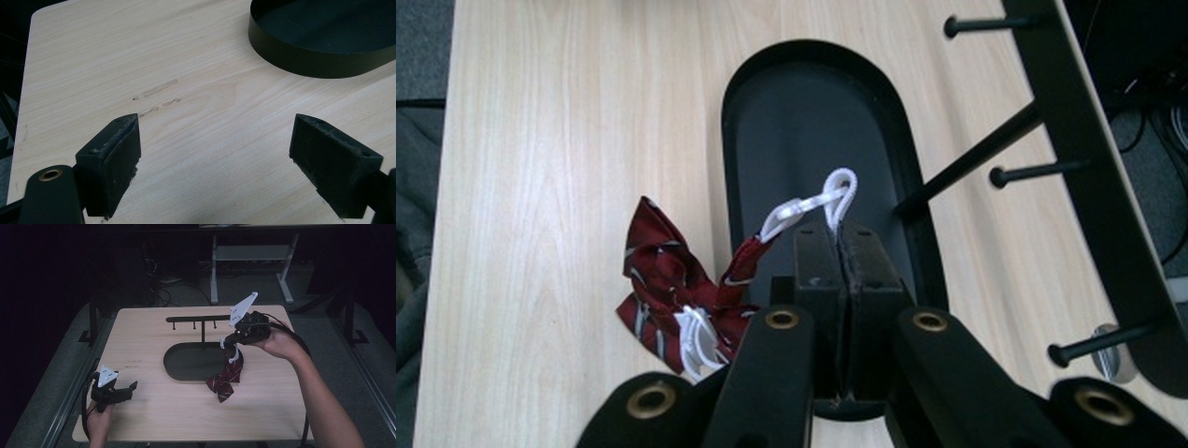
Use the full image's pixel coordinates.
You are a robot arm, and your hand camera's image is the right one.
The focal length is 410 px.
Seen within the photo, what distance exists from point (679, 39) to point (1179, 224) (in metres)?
1.696

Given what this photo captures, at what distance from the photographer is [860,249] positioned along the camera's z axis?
93 millimetres

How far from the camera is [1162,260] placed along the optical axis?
1275 mm

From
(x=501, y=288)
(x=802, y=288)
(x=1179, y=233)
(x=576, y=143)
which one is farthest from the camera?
(x=1179, y=233)

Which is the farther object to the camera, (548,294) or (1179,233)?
(1179,233)

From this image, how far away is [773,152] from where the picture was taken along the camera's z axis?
33.7 centimetres

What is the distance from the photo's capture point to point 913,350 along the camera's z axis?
2.55 inches

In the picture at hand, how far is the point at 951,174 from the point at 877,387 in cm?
20.3

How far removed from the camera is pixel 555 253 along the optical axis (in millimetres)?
287

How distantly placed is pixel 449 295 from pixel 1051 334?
0.459 meters

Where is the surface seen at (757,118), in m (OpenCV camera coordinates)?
(-0.028, -0.090, 0.343)

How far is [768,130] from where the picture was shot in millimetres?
342

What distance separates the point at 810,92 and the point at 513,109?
0.778 feet

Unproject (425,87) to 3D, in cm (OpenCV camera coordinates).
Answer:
(-91.6, -34.8, 101.1)

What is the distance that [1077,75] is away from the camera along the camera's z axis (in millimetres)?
158

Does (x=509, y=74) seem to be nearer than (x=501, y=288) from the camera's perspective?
No

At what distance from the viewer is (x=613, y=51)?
0.337m
